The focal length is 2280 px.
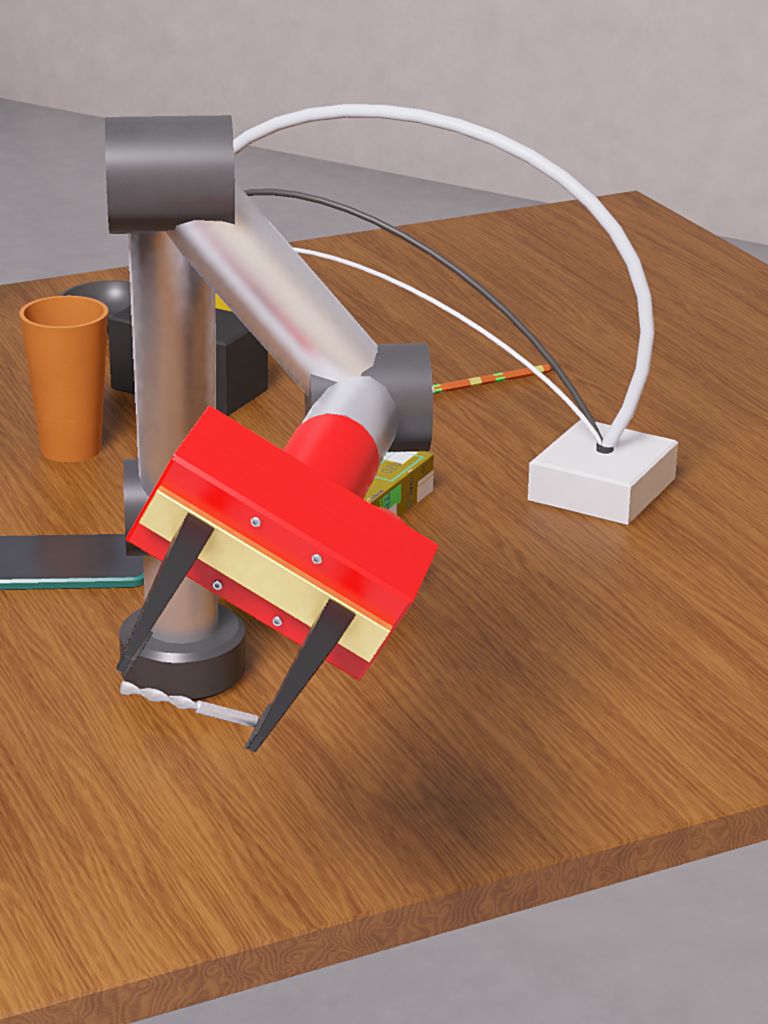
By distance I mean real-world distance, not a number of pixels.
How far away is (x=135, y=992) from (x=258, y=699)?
287 mm

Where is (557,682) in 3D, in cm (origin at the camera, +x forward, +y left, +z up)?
(147.3, -11.2, -11.0)

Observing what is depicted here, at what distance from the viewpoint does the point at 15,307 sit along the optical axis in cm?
204.4

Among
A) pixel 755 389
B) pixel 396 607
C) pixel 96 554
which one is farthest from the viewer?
pixel 755 389

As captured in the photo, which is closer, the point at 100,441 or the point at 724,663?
the point at 724,663

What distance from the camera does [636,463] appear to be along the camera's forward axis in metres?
1.69

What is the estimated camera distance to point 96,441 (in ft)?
5.79

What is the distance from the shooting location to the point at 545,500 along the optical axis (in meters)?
1.70

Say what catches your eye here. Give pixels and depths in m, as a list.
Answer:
- pencil (489, 379): 1.902 m

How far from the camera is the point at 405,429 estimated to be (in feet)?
4.11

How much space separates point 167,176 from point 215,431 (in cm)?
15.4

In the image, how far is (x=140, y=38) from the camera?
16.796 feet

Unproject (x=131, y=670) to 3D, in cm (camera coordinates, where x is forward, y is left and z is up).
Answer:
(144.7, 16.0, -10.0)

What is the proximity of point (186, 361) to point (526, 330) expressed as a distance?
1.538ft

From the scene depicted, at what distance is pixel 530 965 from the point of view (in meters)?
2.48

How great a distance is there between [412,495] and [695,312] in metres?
0.48

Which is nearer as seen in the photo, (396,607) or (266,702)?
(396,607)

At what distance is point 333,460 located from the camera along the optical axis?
1158mm
